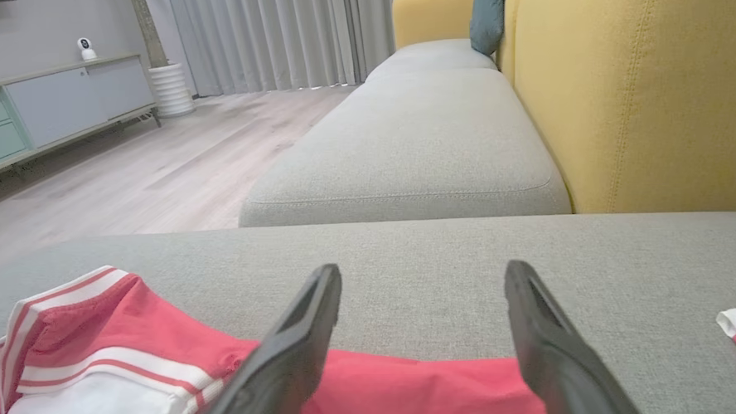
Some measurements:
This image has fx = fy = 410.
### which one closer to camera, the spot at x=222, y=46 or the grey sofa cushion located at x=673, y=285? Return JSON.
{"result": "grey sofa cushion located at x=673, y=285"}

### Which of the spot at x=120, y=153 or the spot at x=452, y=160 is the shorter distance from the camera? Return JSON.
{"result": "spot at x=452, y=160"}

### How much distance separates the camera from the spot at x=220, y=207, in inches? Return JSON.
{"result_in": 63.6}

